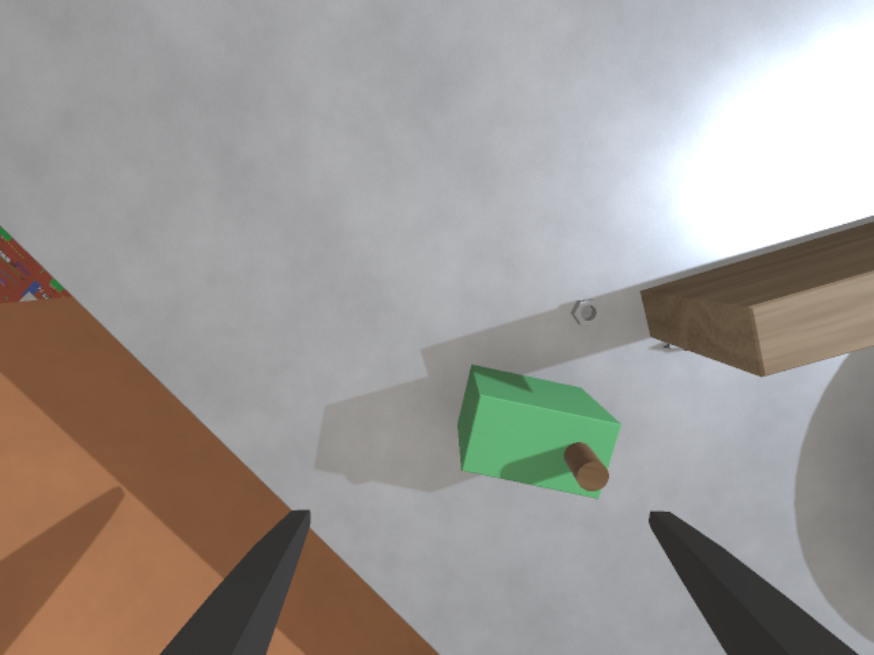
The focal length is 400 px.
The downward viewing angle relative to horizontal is 81°.
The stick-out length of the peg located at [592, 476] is 1.8 centimeters.
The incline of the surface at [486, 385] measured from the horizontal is 90°.
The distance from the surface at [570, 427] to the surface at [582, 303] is 7.0 centimeters.
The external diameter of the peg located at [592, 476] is 1.3 centimeters.
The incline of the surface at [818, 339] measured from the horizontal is 0°.
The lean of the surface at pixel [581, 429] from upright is 90°.
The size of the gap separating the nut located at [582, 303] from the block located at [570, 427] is 3.5 centimeters.
